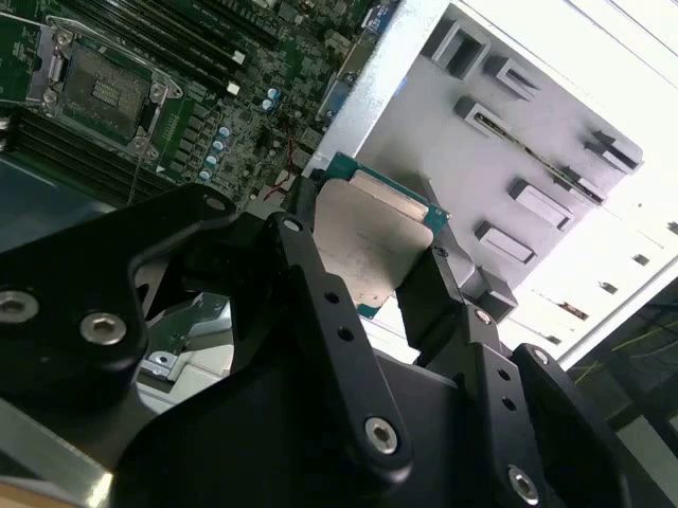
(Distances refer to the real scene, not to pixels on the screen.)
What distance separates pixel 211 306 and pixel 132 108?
0.577 ft

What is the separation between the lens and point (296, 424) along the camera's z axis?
67 mm

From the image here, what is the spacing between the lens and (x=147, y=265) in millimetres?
79

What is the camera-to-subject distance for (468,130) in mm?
341

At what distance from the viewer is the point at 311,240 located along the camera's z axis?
0.11 m

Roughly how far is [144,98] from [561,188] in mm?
352

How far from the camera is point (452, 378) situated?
98 millimetres

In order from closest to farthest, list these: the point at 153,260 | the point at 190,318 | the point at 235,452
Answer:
the point at 235,452 → the point at 153,260 → the point at 190,318

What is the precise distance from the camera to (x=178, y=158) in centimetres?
34.1

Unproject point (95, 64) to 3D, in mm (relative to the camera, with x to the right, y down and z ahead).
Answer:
(-180, -140, 310)

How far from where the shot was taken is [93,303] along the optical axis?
0.207 feet

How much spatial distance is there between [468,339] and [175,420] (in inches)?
2.81

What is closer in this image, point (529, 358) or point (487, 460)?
point (487, 460)

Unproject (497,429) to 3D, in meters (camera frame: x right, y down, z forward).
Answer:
(0.029, 0.032, 0.075)

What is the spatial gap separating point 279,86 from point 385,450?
30.6 cm

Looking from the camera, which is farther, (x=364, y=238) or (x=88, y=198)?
(x=88, y=198)

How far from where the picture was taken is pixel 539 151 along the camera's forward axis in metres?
0.35

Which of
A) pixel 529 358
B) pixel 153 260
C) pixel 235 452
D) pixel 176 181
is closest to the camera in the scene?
pixel 235 452

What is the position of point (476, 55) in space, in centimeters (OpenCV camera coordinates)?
(9.5, -13.4, 28.4)

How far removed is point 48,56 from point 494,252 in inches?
15.63

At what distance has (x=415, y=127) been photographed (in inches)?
13.42

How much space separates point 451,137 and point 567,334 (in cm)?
26.4
